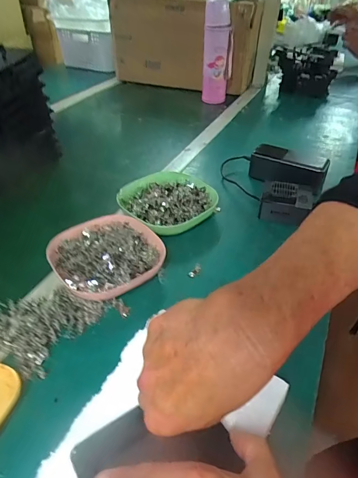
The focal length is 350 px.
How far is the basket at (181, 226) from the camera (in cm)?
57.1
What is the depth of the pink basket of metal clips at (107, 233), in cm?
46.4
